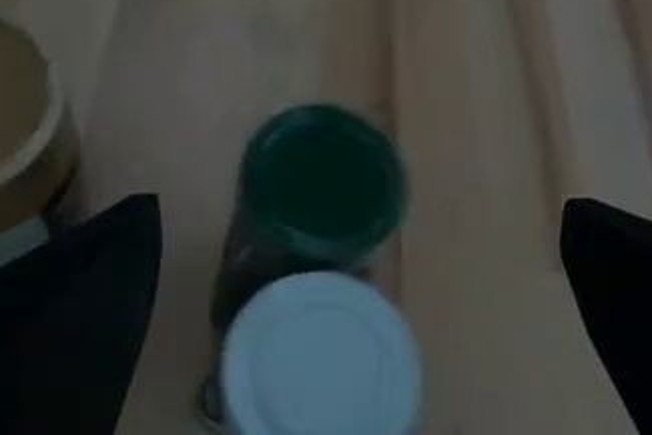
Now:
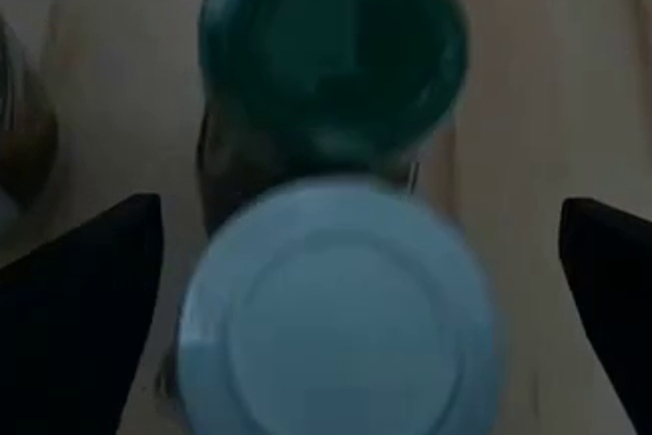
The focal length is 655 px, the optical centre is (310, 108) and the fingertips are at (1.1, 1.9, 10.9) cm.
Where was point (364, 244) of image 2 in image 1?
[340, 312]
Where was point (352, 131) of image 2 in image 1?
[333, 242]
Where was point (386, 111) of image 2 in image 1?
[355, 231]
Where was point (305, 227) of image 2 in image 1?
[303, 301]
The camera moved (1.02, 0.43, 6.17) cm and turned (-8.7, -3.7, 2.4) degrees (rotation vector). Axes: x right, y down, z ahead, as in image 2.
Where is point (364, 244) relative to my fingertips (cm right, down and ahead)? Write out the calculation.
Match in image 1: (340, 312)
Lens distortion: small
With the camera's turn undone = (340, 312) rotated by (8.7, 3.7, -2.4) degrees = (387, 206)
Parallax in y = 206 − 244 = -38 px
Pixels from centre = 206 − 108 = 98 px
Depth = (focal length × move down − pixels from centre × move ahead) / parallax = (655 × 0.43 − 98 × 6.17) / (-38) = (281.65 − 604.66) / (-38) = -323.01 / (-38) = 8.5 cm
Right of the camera = (x − centre x) × depth / focal length = (364 − 310) × 8.5 / 655 = 0.7 cm
Down from the camera = (y − centre y) × depth / focal length = (244 − 108) × 8.5 / 655 = 1.8 cm
Offset = (right, down, depth) − fingertips = (0.7, 1.8, 8.5) − (1.1, 1.9, 10.9) = (-0.4, -0.1, -2.4) cm
Between the fingers? yes
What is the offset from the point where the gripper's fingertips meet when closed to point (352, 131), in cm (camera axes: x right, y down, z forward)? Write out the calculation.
Match in image 1: (333, 242)
Lens distortion: small
With the camera's turn undone = (333, 242) rotated by (8.7, 3.7, -2.4) degrees = (378, 139)
Parallax in x = 378 − 352 = 26 px
Pixels from centre = 378 − 310 = 68 px
Depth = (focal length × move right − pixels from centre × move ahead) / parallax = (655 × 1.02 − 68 × 6.17) / 26 = (668.1 − 419.56) / 26 = 248.54 / 26 = 9.6 cm
Right of the camera = (x − centre x) × depth / focal length = (352 − 310) × 9.6 / 655 = 0.6 cm
Down from the camera = (y − centre y) × depth / focal length = (131 − 108) × 9.6 / 655 = 0.3 cm
Offset = (right, down, depth) − fingertips = (0.6, 0.3, 9.6) − (1.1, 1.9, 10.9) = (-0.5, -1.6, -1.3) cm
Between the fingers? no
